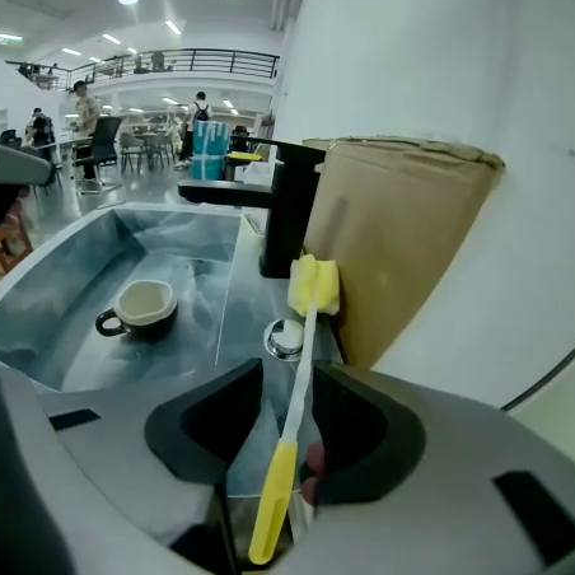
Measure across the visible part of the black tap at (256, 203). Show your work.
True size ≈ 15.4 cm
Edges: (178, 184), (308, 217)
Size in the image = sqrt((308 - 178)^2 + (217 - 184)^2) = 134 px
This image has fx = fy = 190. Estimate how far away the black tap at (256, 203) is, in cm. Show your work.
Distance = focal length * true size / size in the image = 190 * 15.4 / 134 = 21.8 cm
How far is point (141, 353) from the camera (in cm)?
24.7
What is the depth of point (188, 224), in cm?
43.2
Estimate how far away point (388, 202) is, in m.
0.168
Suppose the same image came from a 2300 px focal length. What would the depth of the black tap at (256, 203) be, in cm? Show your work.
Distance = focal length * true size / size in the image = 2300 * 15.4 / 134 = 264.3 cm
